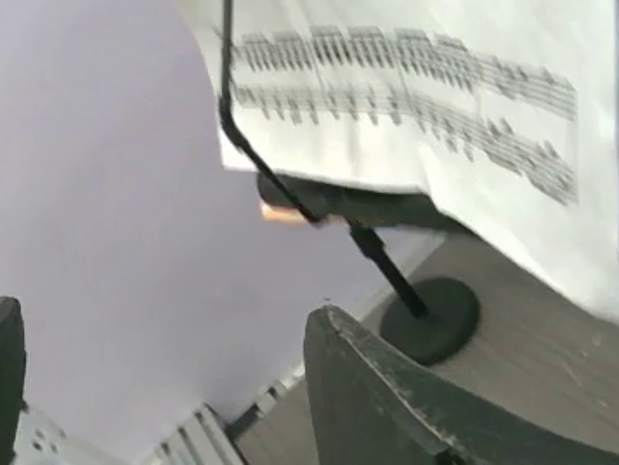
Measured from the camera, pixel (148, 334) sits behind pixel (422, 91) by 655 millimeters.
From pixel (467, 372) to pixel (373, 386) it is 696 millimeters.
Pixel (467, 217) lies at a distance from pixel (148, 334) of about 707 millimeters.
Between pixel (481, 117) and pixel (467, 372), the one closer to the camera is pixel (481, 117).
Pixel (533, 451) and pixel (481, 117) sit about 138 millimeters from each other.
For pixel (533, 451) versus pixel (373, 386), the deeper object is pixel (373, 386).
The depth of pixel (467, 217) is 230 millimeters.
